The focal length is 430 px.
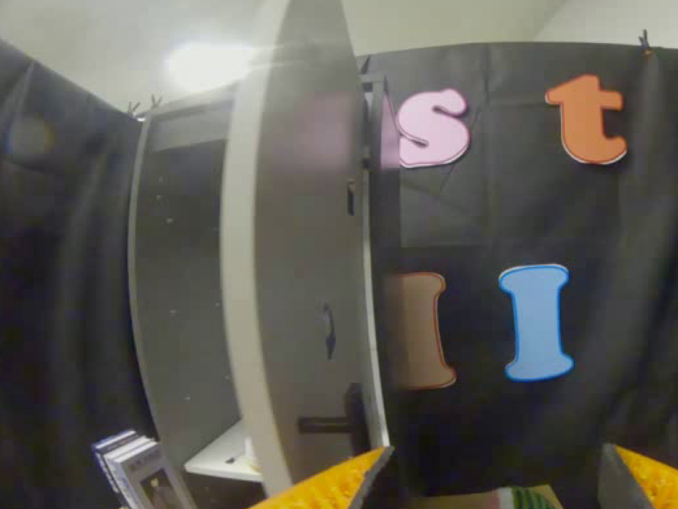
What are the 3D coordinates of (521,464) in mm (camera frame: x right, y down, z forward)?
(430, 637, 917)

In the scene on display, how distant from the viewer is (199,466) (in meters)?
0.58

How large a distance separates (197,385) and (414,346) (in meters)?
0.54

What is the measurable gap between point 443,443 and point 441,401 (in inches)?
5.63

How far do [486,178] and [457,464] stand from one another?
0.85m

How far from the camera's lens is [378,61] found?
104.8cm

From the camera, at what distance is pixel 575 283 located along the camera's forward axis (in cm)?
85.9

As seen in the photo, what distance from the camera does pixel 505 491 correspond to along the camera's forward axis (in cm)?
73.8

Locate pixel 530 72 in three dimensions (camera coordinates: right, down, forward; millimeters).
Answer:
(427, -539, 904)

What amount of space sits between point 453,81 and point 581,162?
0.40 m

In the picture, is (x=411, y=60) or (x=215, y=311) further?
(x=411, y=60)

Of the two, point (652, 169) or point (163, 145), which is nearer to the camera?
point (163, 145)

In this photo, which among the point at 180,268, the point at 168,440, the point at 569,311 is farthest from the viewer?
the point at 569,311

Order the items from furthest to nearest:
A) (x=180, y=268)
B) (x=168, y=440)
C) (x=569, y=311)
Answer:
(x=569, y=311) → (x=180, y=268) → (x=168, y=440)

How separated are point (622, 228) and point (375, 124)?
66.7cm

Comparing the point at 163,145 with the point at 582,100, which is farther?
the point at 582,100

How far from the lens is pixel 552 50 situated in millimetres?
885

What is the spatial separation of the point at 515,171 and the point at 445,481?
0.96 m

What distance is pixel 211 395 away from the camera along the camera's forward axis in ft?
2.47

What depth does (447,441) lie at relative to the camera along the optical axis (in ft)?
3.26

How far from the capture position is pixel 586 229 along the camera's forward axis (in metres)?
0.85

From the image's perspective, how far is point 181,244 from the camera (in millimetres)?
726

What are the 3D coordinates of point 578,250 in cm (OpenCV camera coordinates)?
(53.6, -1.6, 85.5)
